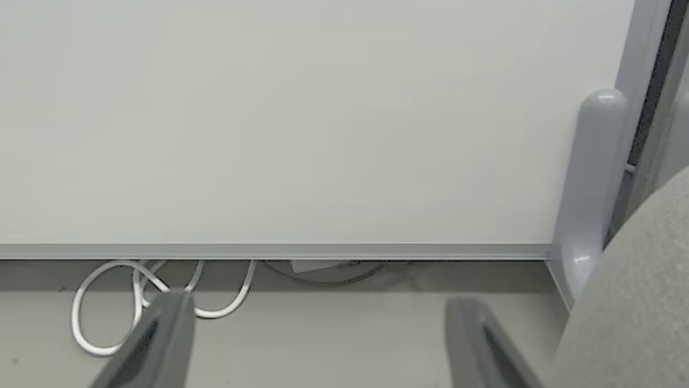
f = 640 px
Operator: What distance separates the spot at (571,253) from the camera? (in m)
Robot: 0.633 m.
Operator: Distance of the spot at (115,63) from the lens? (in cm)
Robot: 56.6 cm.
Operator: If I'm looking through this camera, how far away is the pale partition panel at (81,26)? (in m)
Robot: 0.550 m.
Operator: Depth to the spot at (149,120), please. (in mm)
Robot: 593 mm.
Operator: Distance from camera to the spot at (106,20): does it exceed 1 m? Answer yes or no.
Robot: No.
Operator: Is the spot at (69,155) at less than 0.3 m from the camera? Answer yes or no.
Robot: No.
